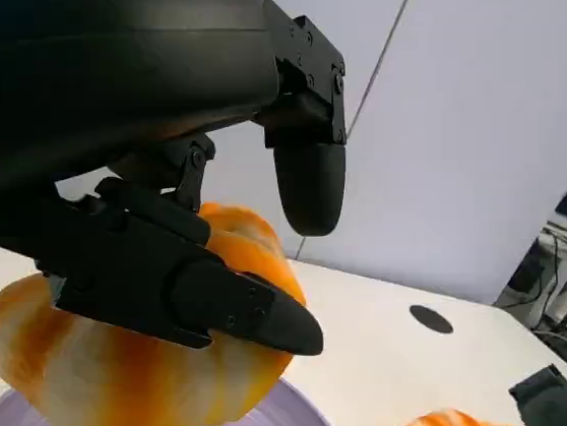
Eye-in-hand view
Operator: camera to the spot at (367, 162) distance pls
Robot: roughly 50.4cm
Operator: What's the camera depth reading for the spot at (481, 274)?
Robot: roughly 60.5cm
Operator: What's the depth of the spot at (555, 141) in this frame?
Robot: roughly 53.2cm
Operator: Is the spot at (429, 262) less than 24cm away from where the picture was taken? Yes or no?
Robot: no
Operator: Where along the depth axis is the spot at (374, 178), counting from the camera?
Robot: roughly 51.5cm
